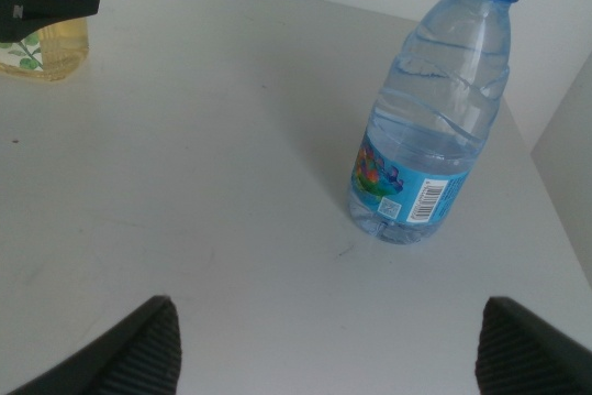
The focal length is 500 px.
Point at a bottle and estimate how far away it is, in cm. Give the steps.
Pixel: (436, 102)
Edge pixels: (380, 91), (488, 134)
Size in the image = sqrt((488 - 380)^2 + (134 - 91)^2) = 116 px
Physical size: about 6.2 cm
Distance = focal length * physical size / size in the image = 500 * 6.2 / 116 = 26.7 cm
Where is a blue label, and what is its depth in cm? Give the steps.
Pixel: (410, 195)
Edge pixels: (353, 168), (451, 204)
Size in the image = sqrt((451 - 353)^2 + (204 - 168)^2) = 104 px
Physical size: about 6.0 cm
Distance = focal length * physical size / size in the image = 500 * 6.0 / 104 = 28.8 cm
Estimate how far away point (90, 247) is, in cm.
26.1
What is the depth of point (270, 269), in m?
0.274
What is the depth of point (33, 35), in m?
0.329
